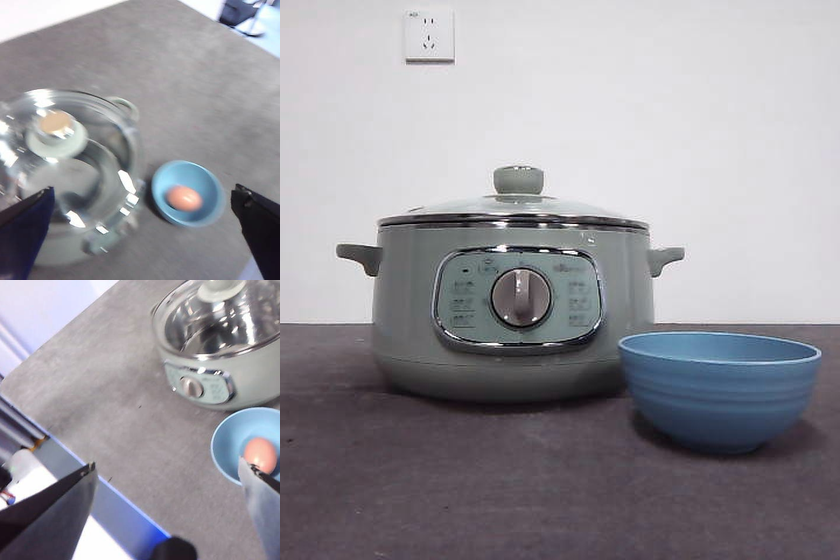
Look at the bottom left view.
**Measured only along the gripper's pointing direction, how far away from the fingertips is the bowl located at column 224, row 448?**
roughly 22.9 cm

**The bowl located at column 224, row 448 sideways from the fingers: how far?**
7.9 cm to the right

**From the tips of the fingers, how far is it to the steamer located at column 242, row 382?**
roughly 27.5 cm

